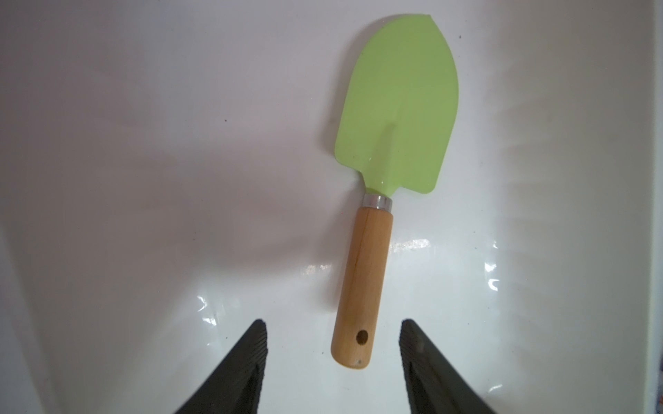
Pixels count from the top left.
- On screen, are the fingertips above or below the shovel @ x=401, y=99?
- Below
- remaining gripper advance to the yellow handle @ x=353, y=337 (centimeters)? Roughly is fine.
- Approx. 2 centimeters
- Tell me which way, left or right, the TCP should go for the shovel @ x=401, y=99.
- Right
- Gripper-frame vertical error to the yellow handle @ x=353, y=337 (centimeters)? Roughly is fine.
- 3 centimeters down
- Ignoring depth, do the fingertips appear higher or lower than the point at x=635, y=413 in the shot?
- Higher
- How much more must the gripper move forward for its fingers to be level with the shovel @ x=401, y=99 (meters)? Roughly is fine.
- Approx. 0.08 meters
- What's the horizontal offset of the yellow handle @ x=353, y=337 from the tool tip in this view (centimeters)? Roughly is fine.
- 1 centimeter to the right
